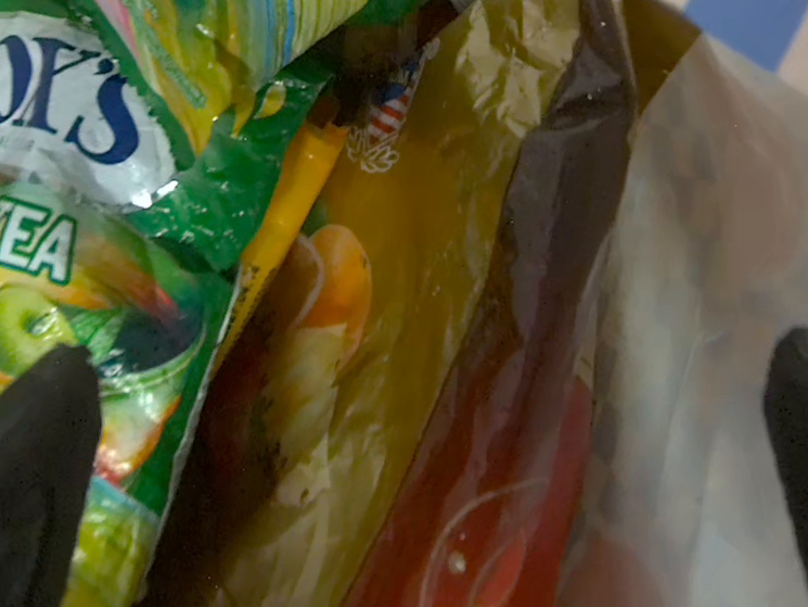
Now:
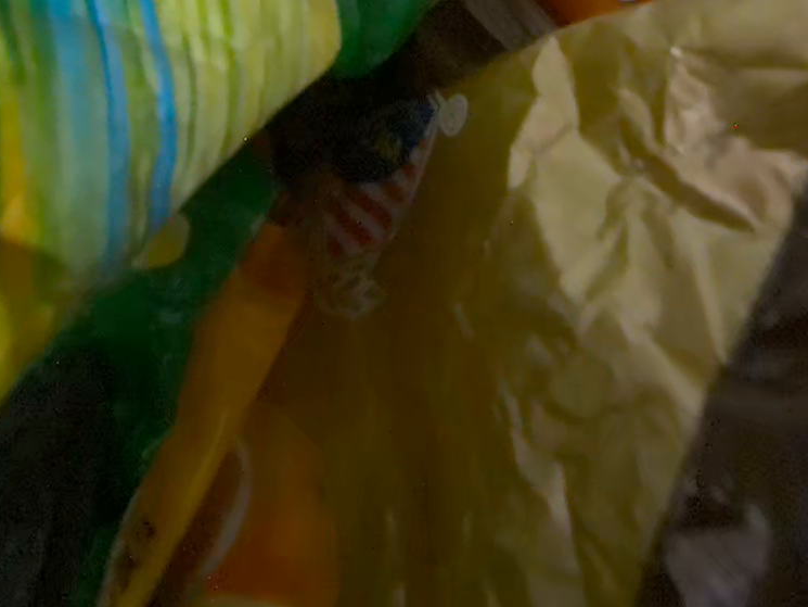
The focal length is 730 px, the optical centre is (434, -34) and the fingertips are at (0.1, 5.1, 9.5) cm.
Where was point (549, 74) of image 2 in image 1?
[476, 16]
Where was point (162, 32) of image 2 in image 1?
out of view
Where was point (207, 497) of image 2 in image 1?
[288, 257]
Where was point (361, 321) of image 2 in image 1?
[385, 173]
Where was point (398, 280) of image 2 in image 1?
[405, 145]
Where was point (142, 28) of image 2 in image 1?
out of view
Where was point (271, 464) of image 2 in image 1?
[333, 256]
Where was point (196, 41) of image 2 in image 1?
out of view
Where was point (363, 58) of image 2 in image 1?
[385, 11]
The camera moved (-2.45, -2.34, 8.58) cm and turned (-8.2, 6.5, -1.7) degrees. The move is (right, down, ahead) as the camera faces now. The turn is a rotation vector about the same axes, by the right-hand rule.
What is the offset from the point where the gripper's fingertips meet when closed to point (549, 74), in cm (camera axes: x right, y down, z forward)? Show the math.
Same point in image 1: (476, 16)
Lens distortion: small
Without the rotation = (476, 16) rotated by (8.2, -6.5, 1.7) degrees = (393, -89)
Disparity in y = -89 - 74 = -163 px
Pixels from centre = -89 - (-34) = -55 px
Depth = (focal length * move down - pixels from centre * move ahead) / disparity = (730 * (-2.34) - (-55) * 8.58) / (-163) = (-1708.2 - (-471.9)) / (-163) = -1236.3 / (-163) = 7.6 cm
Right of the camera = (x - centre x) * depth / focal length = (549 - 434) * 7.6 / 730 = 1.2 cm
Down from the camera = (y - centre y) * depth / focal length = (74 - (-34)) * 7.6 / 730 = 1.1 cm
From the fingertips = (right, down, depth) - fingertips = (1.2, 1.1, 7.6) - (0.1, 5.1, 9.5) = (1.1, -4.0, -1.9) cm
Is that point where the fingertips would close? no
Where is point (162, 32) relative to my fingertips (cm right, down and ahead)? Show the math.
Same point in image 1: out of view, so can't triangulate
Estimated depth: about 7.7 cm
Right of the camera = (x - centre x) * depth / focal length = (162 - 434) * 7.7 / 730 = -2.9 cm
Down from the camera = (y - centre y) * depth / focal length = (32 - (-34)) * 7.7 / 730 = 0.7 cm
From the fingertips = (right, down, depth) - fingertips = (-2.9, 0.7, 7.7) - (0.1, 5.1, 9.5) = (-3.0, -4.4, -1.8) cm
Is that point where the fingertips would close? no
